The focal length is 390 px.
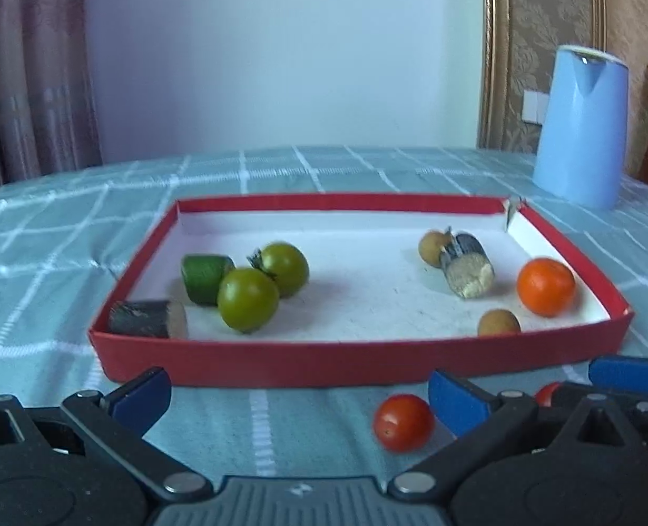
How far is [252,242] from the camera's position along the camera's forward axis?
0.323 m

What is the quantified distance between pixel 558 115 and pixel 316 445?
1.828 ft

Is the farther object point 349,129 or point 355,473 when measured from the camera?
point 349,129

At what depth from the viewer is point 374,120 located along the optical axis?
1.097 meters

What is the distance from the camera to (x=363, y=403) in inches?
7.10

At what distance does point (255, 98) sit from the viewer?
1.084m

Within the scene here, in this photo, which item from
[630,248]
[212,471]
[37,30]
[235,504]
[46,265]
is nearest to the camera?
[235,504]

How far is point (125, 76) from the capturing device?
1.045m

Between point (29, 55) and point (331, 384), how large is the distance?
123.5 centimetres

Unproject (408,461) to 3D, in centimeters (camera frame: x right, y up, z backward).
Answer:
(3.7, -8.5, -15.0)

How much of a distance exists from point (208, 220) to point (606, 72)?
1.791 feet

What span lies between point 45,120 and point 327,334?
118.9 cm

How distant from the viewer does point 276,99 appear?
1083 millimetres

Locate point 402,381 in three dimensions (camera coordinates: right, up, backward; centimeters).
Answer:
(4.0, -5.9, -18.8)

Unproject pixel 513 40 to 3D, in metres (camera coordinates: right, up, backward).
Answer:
(0.523, 0.605, -0.853)

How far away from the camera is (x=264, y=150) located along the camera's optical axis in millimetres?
624

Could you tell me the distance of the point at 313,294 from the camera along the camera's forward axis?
25.8cm

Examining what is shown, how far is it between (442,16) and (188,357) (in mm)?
1136

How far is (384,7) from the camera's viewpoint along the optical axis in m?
0.930

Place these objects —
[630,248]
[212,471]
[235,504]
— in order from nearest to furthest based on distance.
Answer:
[235,504] → [212,471] → [630,248]

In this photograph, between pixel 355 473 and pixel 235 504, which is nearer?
pixel 235 504

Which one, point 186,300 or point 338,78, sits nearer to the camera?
point 186,300

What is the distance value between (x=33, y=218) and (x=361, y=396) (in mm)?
433
